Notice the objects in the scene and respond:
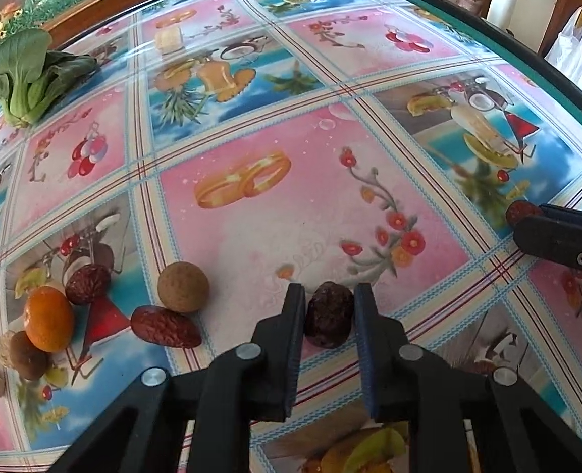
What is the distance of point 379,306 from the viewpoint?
12.4cm

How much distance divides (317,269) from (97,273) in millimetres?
106

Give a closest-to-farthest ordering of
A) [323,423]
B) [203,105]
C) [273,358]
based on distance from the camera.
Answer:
[273,358] < [323,423] < [203,105]

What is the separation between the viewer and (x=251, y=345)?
84 mm

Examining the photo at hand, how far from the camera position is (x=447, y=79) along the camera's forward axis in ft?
0.636

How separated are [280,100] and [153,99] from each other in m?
0.106

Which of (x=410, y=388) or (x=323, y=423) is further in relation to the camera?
(x=323, y=423)

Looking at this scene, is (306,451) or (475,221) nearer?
(306,451)

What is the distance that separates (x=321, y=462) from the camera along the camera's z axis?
0.314 ft

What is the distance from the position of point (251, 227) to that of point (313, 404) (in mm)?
84

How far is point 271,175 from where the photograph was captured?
16.1 centimetres

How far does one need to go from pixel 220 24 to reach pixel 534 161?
32.2 centimetres

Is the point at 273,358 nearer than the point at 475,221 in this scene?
Yes

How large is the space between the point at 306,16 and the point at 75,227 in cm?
28.5

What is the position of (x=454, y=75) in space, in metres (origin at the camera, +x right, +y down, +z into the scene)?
(0.127, -0.127, 0.197)

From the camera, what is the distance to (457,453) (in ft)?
0.141

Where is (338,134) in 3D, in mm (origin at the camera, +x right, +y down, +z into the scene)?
(27, -59, 172)

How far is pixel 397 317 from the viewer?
12.0 cm

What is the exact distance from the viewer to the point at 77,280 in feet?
0.412

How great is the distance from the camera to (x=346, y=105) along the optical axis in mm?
183

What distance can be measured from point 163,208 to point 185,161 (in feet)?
0.108

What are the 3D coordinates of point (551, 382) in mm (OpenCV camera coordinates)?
(115, 71, 92)

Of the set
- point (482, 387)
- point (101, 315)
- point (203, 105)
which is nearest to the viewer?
point (482, 387)
